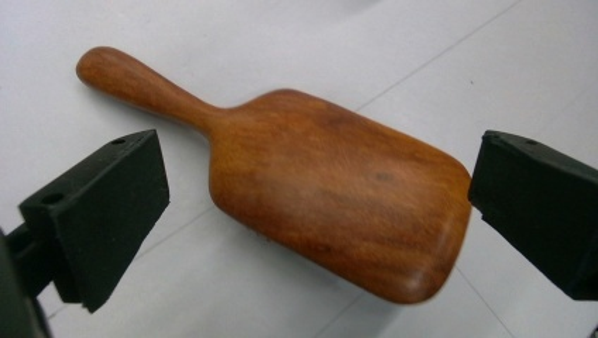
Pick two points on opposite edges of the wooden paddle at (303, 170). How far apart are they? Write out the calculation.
Actual size ≈ 23.3 cm
Edges: (80, 59), (459, 248)
Size in pixels = √((459 - 80)² + (248 - 59)²) = 424 px
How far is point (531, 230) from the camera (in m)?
0.075
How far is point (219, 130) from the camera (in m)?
0.163
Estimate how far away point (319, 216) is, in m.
0.144
